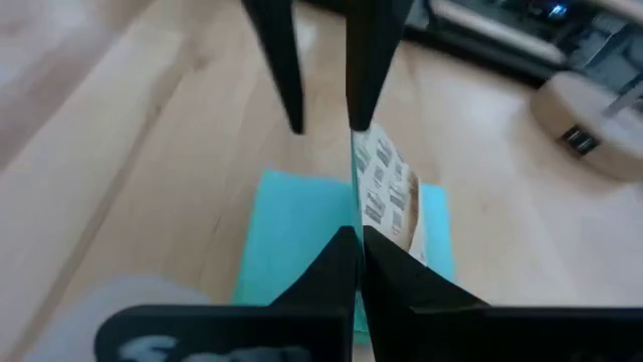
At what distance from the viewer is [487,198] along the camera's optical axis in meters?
0.246

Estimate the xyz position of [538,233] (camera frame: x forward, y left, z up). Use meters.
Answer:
(0.240, -0.160, -0.038)

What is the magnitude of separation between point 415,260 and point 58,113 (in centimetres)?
19.4

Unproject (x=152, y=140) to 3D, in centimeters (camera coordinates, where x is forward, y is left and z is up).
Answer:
(17.9, 9.5, 2.3)

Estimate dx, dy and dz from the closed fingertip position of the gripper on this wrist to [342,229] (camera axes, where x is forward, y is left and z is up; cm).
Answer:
(-0.7, 0.5, 0.4)

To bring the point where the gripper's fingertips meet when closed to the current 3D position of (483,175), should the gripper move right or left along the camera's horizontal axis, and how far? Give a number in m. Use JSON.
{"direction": "right", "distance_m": 0.120}

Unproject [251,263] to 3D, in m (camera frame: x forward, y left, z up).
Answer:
(0.147, 0.032, -0.037)

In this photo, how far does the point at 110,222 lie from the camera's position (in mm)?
145

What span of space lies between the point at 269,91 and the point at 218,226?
0.390ft

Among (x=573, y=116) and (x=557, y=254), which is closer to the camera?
(x=557, y=254)

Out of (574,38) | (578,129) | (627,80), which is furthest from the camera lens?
(574,38)

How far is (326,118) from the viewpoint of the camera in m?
0.240

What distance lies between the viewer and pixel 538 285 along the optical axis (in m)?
0.208

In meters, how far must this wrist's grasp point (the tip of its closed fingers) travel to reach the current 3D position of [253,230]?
0.066

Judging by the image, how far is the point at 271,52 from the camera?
0.095 metres

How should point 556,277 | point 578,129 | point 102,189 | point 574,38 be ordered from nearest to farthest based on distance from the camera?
point 102,189 → point 556,277 → point 578,129 → point 574,38

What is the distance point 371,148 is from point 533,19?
14.043 feet

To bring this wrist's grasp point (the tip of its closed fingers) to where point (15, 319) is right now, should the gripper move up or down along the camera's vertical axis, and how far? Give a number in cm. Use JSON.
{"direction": "down", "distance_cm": 3.0}

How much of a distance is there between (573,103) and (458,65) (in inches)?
4.84

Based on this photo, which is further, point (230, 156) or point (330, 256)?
point (230, 156)

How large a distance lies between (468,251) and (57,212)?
221 millimetres

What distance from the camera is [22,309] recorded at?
0.117m

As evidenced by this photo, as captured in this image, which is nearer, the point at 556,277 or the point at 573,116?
the point at 556,277

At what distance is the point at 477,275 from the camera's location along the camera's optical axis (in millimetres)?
197

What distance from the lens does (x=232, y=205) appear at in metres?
0.171

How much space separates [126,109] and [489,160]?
27.4 centimetres

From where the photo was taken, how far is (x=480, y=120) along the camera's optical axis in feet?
1.039
